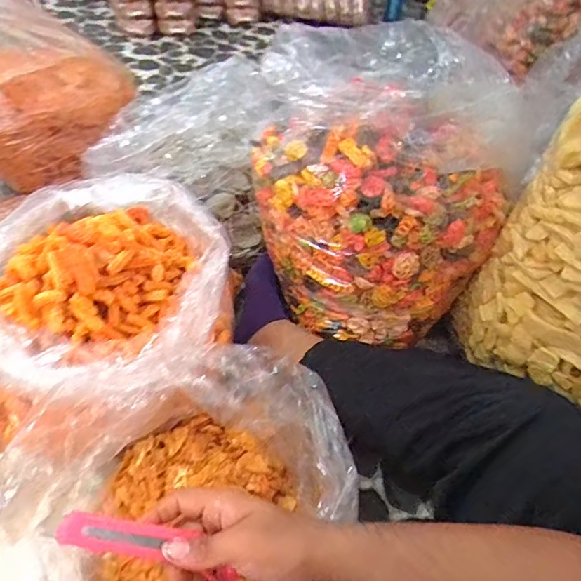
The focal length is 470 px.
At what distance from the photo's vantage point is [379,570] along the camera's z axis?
1.196 ft

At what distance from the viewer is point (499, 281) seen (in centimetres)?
64.3

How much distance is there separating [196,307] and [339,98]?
1.013 feet

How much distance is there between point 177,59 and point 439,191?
1325 millimetres

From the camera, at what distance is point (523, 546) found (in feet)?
1.24

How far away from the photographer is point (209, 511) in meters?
0.37

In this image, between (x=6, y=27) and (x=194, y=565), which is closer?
(x=194, y=565)

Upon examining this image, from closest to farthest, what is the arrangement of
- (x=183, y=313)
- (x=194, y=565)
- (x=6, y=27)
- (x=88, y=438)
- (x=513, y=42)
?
(x=194, y=565) < (x=88, y=438) < (x=183, y=313) < (x=6, y=27) < (x=513, y=42)

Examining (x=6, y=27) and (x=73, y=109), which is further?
(x=73, y=109)

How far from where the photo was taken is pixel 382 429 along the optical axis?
2.210 ft

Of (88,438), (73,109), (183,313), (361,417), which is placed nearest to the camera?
(88,438)

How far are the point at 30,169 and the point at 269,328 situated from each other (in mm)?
611

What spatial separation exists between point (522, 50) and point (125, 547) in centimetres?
117.1

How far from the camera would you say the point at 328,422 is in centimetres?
55.8

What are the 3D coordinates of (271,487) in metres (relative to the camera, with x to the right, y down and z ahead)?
(-0.023, 0.237, 0.559)

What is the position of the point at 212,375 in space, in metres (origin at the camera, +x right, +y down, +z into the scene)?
(-0.086, 0.093, 0.509)

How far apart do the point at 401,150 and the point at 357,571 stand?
0.47 meters

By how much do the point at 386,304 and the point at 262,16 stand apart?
1.61 m

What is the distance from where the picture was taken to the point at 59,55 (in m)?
0.84

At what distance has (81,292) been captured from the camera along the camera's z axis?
575 millimetres

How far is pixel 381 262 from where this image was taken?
2.197 ft

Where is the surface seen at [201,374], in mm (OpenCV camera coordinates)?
(-96, 91, 504)

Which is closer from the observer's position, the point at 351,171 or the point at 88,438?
the point at 88,438
